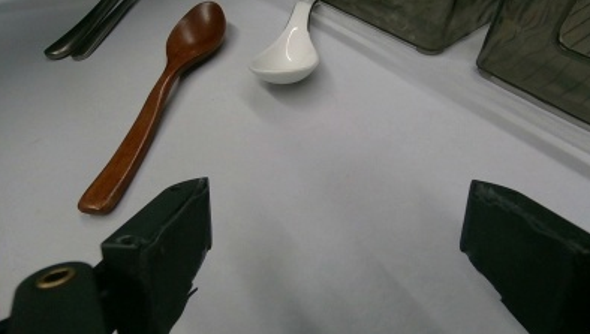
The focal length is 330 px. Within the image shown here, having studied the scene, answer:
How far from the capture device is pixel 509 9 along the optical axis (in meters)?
0.166

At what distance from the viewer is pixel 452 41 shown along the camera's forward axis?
0.705 feet

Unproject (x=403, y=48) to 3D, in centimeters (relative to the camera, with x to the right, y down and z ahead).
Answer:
(7.5, -8.1, 22.2)

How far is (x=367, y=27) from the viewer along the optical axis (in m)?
0.244

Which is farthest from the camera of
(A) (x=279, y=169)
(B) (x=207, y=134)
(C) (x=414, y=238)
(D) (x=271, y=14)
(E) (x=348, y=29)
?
(D) (x=271, y=14)

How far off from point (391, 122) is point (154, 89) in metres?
0.144

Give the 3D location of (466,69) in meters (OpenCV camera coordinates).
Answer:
(0.108, -0.061, 0.201)

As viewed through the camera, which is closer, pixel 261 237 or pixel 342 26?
pixel 261 237

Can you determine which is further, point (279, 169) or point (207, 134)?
point (207, 134)

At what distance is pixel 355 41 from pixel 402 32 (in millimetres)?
32

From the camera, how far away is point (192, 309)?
0.125 metres

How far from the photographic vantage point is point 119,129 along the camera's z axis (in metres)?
0.198

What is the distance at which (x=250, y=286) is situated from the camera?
0.128 meters

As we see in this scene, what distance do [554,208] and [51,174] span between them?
24.8 cm

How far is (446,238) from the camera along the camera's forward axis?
0.131m

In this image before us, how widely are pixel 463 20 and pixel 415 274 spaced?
17.4 cm

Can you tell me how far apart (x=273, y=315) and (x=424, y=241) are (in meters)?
0.067

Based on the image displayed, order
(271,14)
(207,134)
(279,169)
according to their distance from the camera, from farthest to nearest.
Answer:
(271,14)
(207,134)
(279,169)

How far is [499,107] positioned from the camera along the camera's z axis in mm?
177

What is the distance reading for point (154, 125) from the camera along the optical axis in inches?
7.49

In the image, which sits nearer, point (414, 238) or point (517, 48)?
point (414, 238)

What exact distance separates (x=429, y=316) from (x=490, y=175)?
0.075 m

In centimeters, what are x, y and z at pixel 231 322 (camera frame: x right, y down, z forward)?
(-2.3, 5.8, 12.0)
